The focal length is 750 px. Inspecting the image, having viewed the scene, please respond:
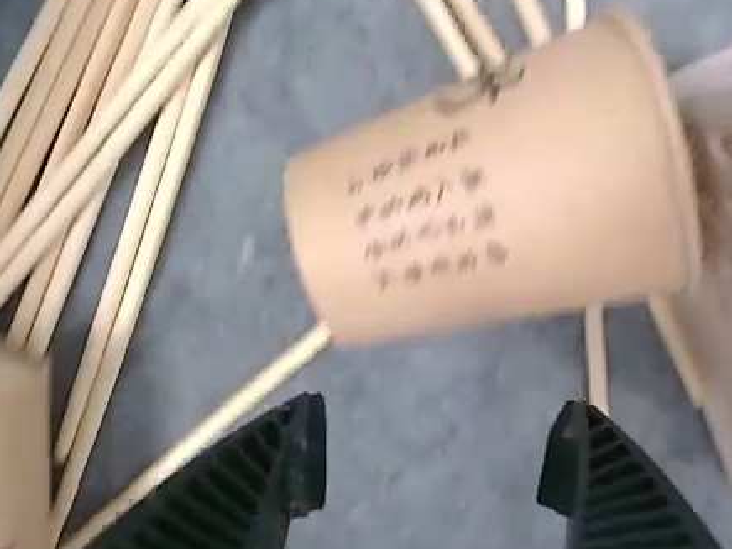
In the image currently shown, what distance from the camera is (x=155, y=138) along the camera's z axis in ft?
0.73

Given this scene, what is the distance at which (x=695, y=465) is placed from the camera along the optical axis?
25.2 cm

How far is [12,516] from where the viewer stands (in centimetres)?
18.8

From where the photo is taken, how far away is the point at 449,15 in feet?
0.73

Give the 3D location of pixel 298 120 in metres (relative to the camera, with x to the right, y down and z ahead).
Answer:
(-0.020, -0.046, 0.228)

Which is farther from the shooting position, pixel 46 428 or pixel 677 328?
pixel 677 328

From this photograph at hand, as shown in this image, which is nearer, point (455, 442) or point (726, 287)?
point (726, 287)

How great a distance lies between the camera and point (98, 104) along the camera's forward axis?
220 mm

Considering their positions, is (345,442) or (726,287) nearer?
(726,287)

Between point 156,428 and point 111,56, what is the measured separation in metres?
0.11

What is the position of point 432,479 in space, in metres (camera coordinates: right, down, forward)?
(0.022, 0.067, 0.246)

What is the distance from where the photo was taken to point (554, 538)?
252mm

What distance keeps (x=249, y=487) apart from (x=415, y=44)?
15.8 cm

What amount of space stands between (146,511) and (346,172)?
3.76 inches

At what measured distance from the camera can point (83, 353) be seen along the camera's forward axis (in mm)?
232

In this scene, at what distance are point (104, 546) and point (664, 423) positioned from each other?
206mm

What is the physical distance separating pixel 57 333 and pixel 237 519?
0.496 ft

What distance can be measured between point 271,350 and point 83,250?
6.2 cm

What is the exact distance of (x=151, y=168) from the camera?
22.2 centimetres

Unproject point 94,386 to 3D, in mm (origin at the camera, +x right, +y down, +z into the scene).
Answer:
(-82, 34, 230)

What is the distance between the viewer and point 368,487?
245mm
